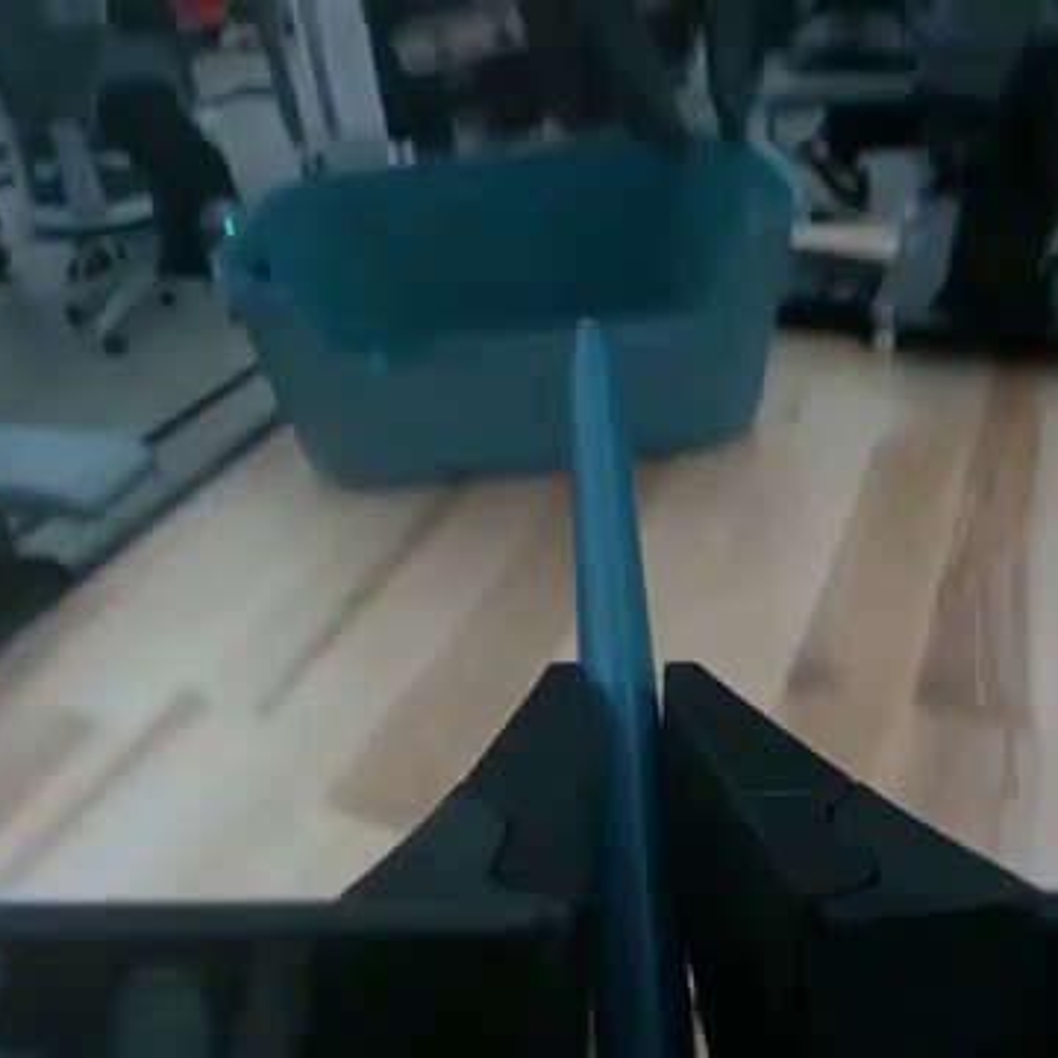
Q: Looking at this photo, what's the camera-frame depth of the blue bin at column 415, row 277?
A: 58.2 cm
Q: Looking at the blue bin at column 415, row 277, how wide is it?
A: 24.6 cm
